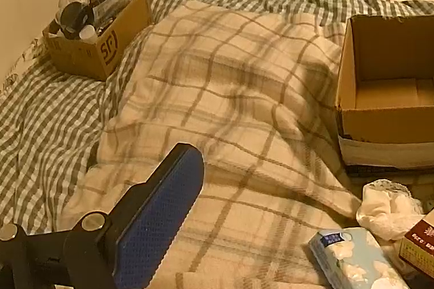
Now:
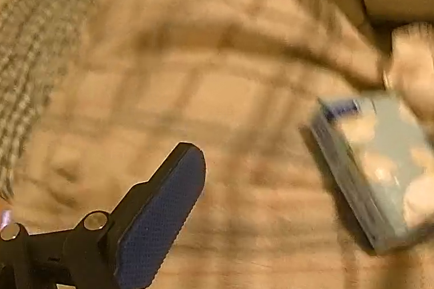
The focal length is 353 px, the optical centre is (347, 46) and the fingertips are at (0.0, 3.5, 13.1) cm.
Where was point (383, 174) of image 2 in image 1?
[358, 276]
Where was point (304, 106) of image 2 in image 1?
[305, 232]
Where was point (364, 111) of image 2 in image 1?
[345, 238]
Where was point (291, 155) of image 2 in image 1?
[298, 263]
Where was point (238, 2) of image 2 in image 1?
[249, 151]
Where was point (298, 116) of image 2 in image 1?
[302, 239]
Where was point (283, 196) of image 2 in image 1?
[295, 288]
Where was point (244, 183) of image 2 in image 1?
[270, 279]
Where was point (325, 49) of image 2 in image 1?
[315, 192]
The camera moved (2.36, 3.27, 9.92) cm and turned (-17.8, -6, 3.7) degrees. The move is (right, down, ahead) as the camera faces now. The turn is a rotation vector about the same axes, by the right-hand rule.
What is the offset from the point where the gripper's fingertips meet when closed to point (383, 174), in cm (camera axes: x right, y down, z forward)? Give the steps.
Same point in image 1: (358, 276)
Lens distortion: too large to triangulate
Depth ~ 13.6 cm
Right of the camera ~ 1.5 cm
Down from the camera ~ 5.2 cm
From the fingertips = (right, down, depth) - fingertips = (1.5, 5.2, 13.6) - (0.0, 3.5, 13.1) = (1.5, 1.7, 0.5) cm
Between the fingers? maybe
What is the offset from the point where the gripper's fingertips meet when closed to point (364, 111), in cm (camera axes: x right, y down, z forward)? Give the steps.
Same point in image 1: (345, 238)
Lens distortion: too large to triangulate
Depth ~ 16.0 cm
Right of the camera = (x - centre x) * depth / focal length = (364 - 347) * 16.0 / 353 = 0.8 cm
Down from the camera = (y - centre y) * depth / focal length = (111 - 46) * 16.0 / 353 = 2.9 cm
From the fingertips = (right, down, depth) - fingertips = (0.8, 2.9, 16.0) - (0.0, 3.5, 13.1) = (0.8, -0.6, 2.9) cm
Between the fingers? no
